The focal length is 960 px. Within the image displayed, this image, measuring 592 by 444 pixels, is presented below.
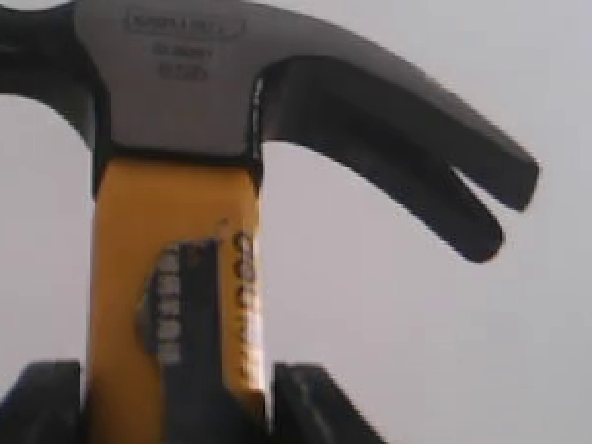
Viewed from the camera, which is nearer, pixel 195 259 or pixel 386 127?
pixel 195 259

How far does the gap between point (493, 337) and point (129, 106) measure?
2.187 feet

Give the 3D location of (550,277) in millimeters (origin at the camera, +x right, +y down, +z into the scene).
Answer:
(189, 41, 759)

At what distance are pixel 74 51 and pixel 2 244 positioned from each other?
1.335 feet

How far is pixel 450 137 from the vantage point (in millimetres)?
144

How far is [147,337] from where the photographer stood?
0.331 ft

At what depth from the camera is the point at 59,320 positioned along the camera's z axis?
1.789 feet

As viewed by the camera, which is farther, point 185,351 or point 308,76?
point 308,76

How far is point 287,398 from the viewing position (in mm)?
106

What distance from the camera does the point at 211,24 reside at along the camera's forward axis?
12.8 centimetres

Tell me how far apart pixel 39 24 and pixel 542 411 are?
0.75 m

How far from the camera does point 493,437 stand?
799 millimetres

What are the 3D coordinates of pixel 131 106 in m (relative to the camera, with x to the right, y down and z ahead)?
(-0.020, -0.014, 0.116)

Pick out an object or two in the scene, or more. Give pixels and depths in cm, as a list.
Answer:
- hammer (178,104): 11.8 cm

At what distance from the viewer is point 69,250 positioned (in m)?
0.53

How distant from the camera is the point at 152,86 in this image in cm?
11.8

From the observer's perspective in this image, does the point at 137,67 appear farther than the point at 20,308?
No

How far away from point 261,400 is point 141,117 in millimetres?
37
